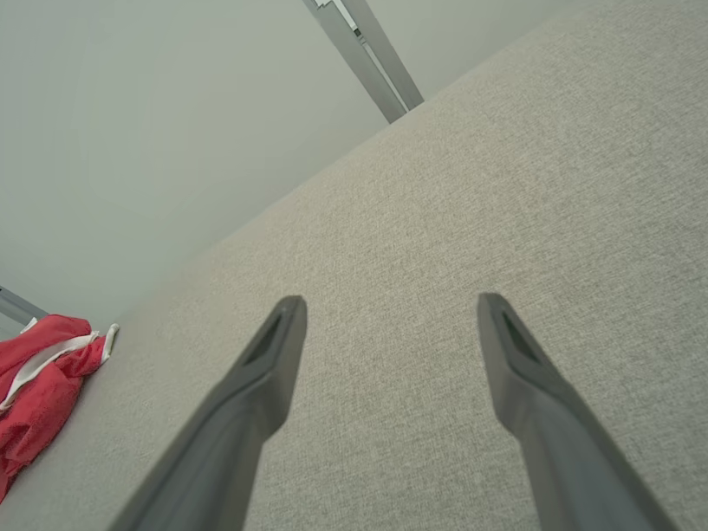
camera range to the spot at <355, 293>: 0.299 m
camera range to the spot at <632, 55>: 0.281 m
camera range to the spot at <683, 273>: 0.175 m
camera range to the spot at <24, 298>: 1.074 m
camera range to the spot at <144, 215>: 0.918 m
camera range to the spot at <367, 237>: 0.332 m
